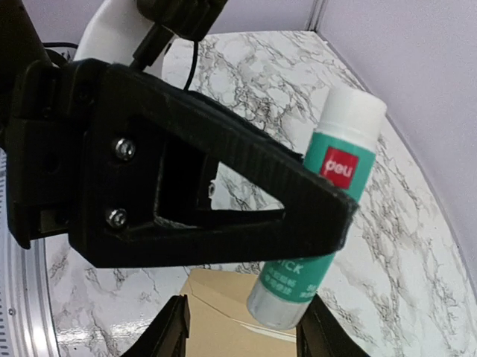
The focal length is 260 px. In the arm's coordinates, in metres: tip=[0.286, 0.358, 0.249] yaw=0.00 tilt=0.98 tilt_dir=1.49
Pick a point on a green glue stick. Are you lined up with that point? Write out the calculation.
Green glue stick: at (340, 154)
Where the gripper would land if it went straight down: (235, 307)
Offset right in the image ≈ 0.020 m
Offset up in the image ≈ 0.033 m
Image right, in the arm's axes = (cos(yaw), sin(yaw)) = (cos(0.00), sin(0.00)) = (1.000, 0.000)
Image up, in the arm's axes = (-sin(yaw), cos(yaw)) = (0.000, 1.000)
Move = offset right × image right + offset up × image up = 0.020 × (1.000, 0.000) + 0.033 × (0.000, 1.000) = (0.020, 0.033) m
New position = tip + move = (0.286, 0.358) + (0.020, 0.033) = (0.306, 0.391) m
Length of the move = √(0.020² + 0.033²) = 0.039 m
Lined up (within 0.02 m)? 0.039 ≥ 0.02, so no
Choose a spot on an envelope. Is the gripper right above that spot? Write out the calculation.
Envelope: at (224, 329)
Where the gripper would land if it went straight down: (235, 307)
Offset right in the image ≈ 0.015 m, after correcting for the viewing angle (in raw pixels, the point is left of the landing spot)
Offset up in the image ≈ -0.024 m
Image right, in the arm's axes = (cos(yaw), sin(yaw)) = (cos(0.00), sin(0.00)) = (1.000, 0.000)
Image up, in the arm's axes = (-sin(yaw), cos(yaw)) = (0.000, 1.000)
Move = offset right × image right + offset up × image up = 0.015 × (1.000, 0.000) + (-0.024) × (0.000, 1.000) = (0.015, -0.024) m
New position = tip + move = (0.286, 0.358) + (0.015, -0.024) = (0.301, 0.334) m
Length of the move = √(0.015² + (-0.024)²) = 0.028 m
Lined up (within 0.02 m)? 0.028 ≥ 0.02, so no
